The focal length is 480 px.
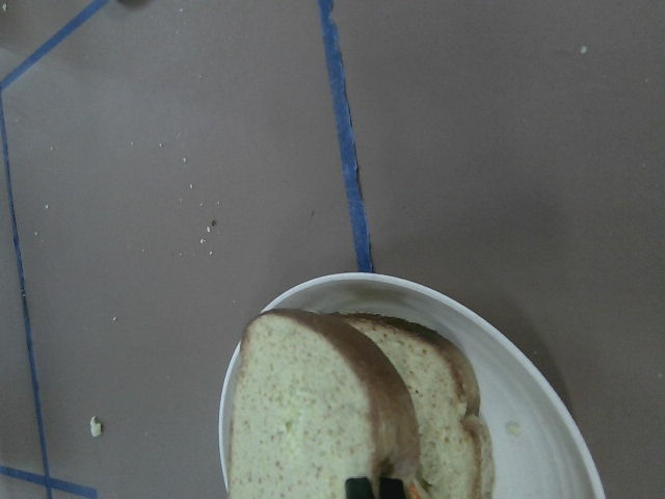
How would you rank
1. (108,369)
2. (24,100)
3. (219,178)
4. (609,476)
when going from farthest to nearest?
(24,100)
(108,369)
(219,178)
(609,476)

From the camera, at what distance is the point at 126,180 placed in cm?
37.1

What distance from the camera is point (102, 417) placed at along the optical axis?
41.0 cm

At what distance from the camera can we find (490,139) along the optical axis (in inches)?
8.37

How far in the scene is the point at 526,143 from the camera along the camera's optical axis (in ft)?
0.67

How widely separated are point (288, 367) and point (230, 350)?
6.37 inches

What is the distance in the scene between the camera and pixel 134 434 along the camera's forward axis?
1.259 feet

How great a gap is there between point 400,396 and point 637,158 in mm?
127

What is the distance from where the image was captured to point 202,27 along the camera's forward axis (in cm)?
31.3

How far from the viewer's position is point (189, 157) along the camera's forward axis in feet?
1.07

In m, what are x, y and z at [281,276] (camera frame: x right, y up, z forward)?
(-0.032, -0.017, 0.287)

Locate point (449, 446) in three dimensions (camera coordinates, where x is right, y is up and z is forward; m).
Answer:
(0.049, -0.084, 0.203)

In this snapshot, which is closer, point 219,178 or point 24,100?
point 219,178

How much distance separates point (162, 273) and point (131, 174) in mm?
82

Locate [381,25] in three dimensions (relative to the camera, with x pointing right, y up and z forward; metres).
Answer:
(0.024, 0.111, 0.240)

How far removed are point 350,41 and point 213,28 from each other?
10.8 cm

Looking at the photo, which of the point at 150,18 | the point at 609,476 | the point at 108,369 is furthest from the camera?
the point at 108,369

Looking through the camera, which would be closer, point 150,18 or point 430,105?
point 430,105

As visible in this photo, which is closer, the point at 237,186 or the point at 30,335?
the point at 237,186

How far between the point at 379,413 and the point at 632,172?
0.437 feet

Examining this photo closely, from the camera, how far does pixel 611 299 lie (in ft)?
0.62

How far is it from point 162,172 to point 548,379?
0.28 metres

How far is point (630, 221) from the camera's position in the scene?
18.4 centimetres
